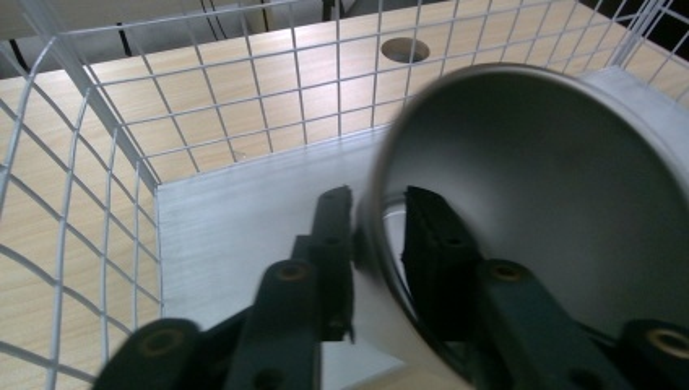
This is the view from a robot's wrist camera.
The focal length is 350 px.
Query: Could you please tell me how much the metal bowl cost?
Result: I'm afraid the photo can't show how much the bowl cost.
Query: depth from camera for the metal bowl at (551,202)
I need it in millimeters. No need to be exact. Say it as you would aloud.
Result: One hundred fifty-five millimetres.
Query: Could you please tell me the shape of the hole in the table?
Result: Round
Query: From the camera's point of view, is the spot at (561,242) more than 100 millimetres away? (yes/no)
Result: Yes.
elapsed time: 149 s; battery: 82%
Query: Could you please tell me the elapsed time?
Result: The elapsed time is 149 s.
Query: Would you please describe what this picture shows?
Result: A dark gripper is grasping the rim of a shiny metal bowl inside a white wire basket that sits on a light wooden table.
